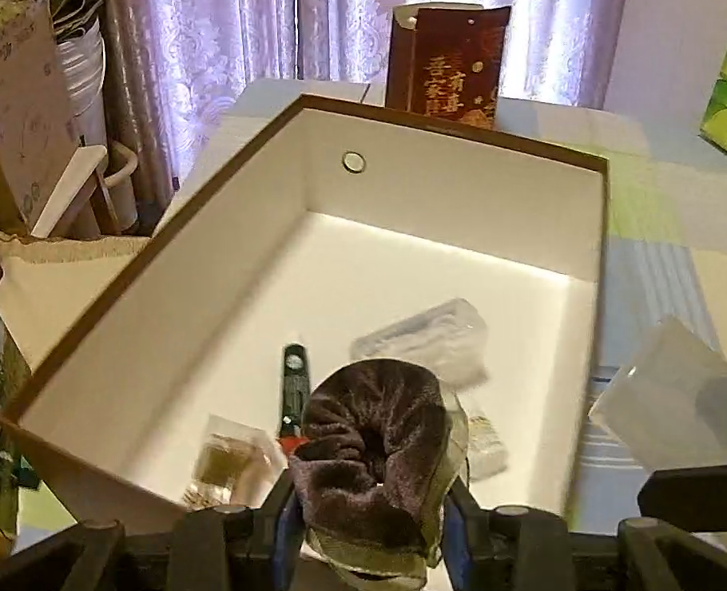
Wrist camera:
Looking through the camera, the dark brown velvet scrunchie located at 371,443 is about twelve centimetres away.
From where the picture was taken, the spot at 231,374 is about forty centimetres away.
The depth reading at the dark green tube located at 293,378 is thirty-nine centimetres.
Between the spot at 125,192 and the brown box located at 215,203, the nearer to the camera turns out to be the brown box located at 215,203.
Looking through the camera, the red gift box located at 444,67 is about fifty-four centimetres away.
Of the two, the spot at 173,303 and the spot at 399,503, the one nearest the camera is the spot at 399,503.
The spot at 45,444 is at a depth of twenty-two centimetres.
